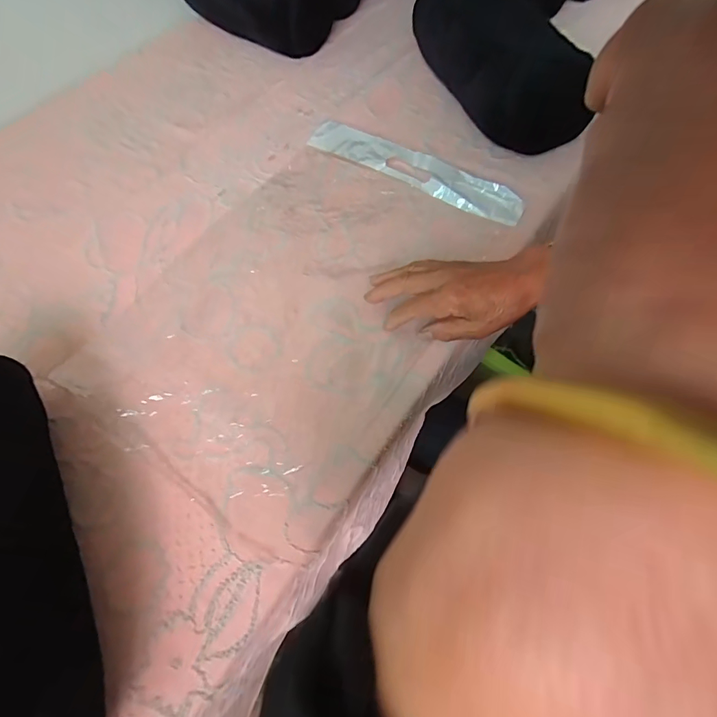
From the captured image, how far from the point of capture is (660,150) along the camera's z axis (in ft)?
1.94

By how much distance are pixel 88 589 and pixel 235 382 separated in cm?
19.9

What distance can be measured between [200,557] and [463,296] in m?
0.31

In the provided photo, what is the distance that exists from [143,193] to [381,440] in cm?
46.6

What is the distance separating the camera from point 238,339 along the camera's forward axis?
16.61 inches

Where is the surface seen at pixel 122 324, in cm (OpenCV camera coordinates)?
(-25.7, -3.6, 43.8)

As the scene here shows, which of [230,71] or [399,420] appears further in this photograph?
[230,71]

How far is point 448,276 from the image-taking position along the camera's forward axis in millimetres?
373

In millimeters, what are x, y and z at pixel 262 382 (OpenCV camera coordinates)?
(-94, 25, 395)

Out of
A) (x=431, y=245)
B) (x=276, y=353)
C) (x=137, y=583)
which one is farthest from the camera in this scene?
(x=431, y=245)

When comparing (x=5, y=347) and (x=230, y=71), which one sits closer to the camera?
(x=5, y=347)

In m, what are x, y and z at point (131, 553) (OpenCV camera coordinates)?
(-0.187, 0.161, 0.326)

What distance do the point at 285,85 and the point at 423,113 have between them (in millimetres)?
234

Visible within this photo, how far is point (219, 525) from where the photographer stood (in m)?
0.33

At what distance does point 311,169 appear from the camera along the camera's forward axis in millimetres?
546

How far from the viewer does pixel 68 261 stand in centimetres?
49.0

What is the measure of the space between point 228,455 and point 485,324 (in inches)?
10.31

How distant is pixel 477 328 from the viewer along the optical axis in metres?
0.38

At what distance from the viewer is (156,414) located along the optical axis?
1.234 ft

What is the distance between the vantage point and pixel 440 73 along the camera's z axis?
607 mm

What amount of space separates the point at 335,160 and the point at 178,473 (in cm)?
43.0

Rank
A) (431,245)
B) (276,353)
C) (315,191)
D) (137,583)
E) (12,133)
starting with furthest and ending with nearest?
(12,133) → (315,191) → (431,245) → (276,353) → (137,583)

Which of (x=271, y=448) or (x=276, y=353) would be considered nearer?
(x=271, y=448)
